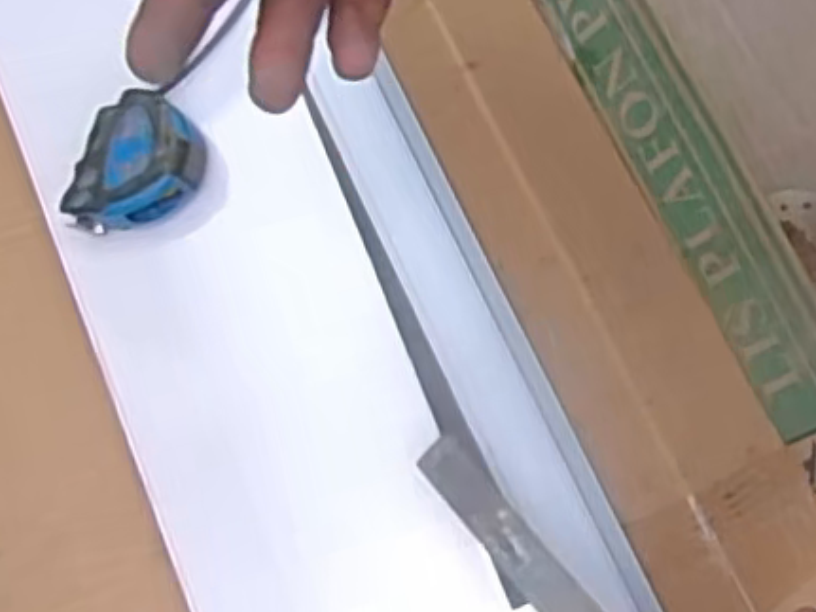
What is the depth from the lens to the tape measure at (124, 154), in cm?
72.9
